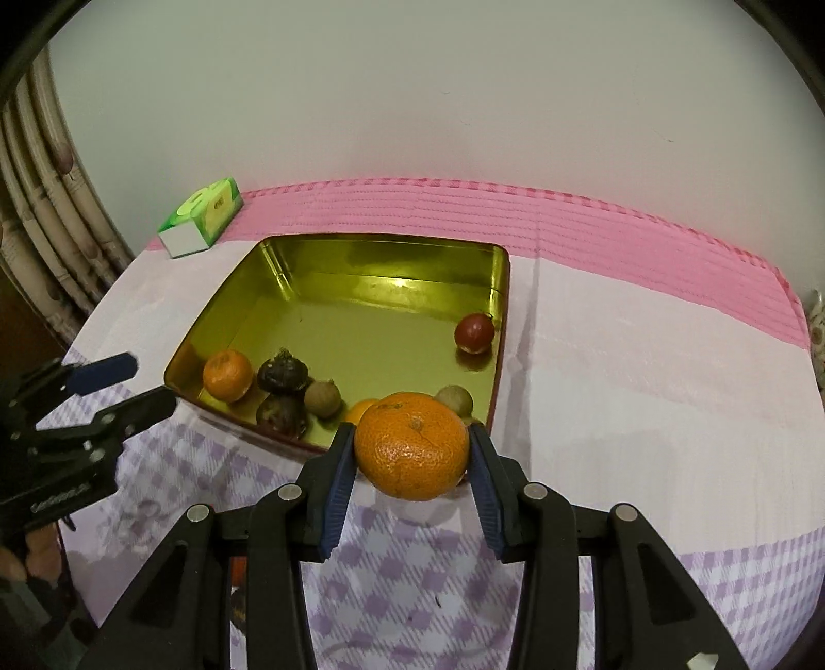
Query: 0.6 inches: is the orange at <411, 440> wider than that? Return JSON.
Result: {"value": true}
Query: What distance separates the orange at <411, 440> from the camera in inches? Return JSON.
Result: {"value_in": 4.0}
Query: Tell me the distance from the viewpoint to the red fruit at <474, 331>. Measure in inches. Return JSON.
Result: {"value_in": 8.3}
